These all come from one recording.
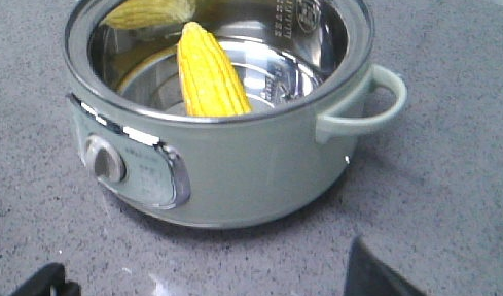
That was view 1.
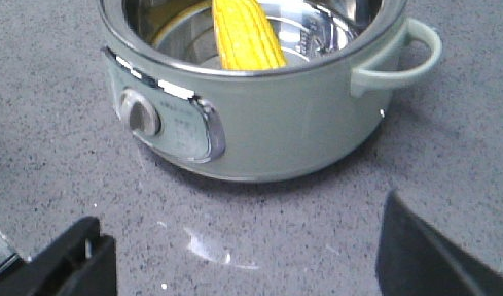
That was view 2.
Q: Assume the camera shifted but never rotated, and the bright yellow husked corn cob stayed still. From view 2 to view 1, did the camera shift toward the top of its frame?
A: yes
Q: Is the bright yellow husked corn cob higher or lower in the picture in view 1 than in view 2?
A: lower
